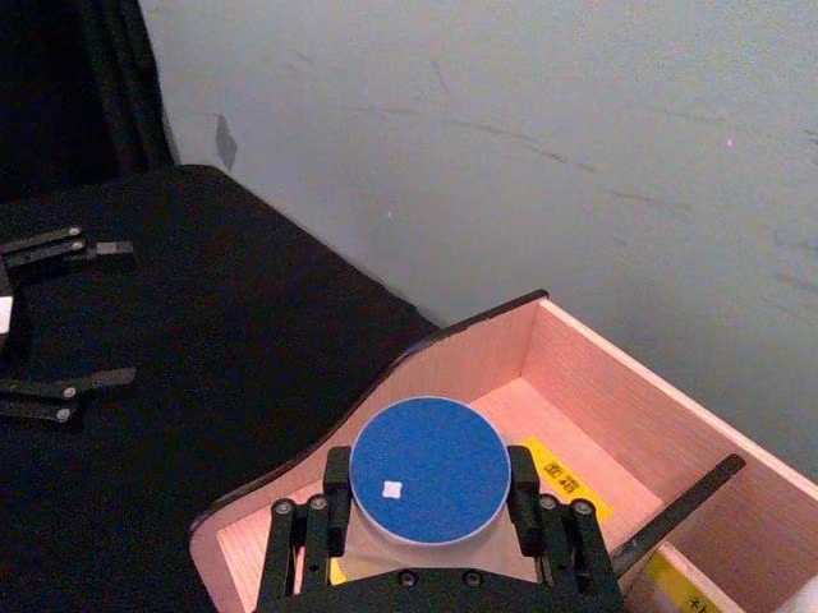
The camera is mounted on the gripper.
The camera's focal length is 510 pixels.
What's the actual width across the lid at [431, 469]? approx. 4.6cm
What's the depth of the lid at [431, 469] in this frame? approx. 14.3cm
